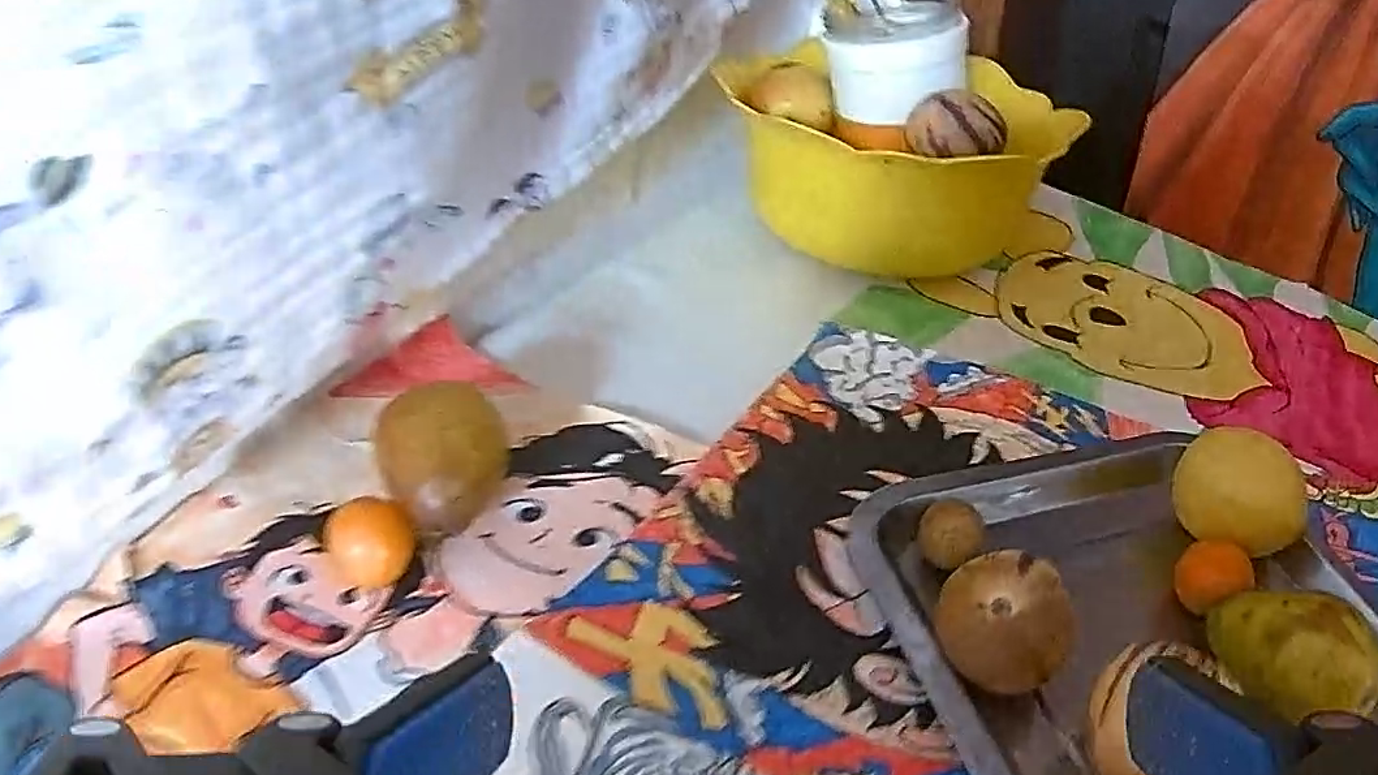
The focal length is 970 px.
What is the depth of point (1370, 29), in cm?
68.7
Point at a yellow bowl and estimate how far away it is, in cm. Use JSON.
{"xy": [865, 210], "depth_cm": 50.4}
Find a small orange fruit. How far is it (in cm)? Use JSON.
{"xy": [1213, 569], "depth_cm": 35.4}
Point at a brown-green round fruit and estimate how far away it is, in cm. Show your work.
Location: (1003, 610)
Endpoints: (978, 556), (1034, 690)
Size in pixels = sqrt((1034 - 978)^2 + (690 - 556)^2) = 145 px
True size: about 4.9 cm
Depth = focal length * true size / size in pixels = 970 * 4.9 / 145 = 32.8 cm
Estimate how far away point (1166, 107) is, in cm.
80.9
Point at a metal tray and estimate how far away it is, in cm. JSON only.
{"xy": [1089, 511], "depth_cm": 41.0}
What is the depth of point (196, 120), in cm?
23.0
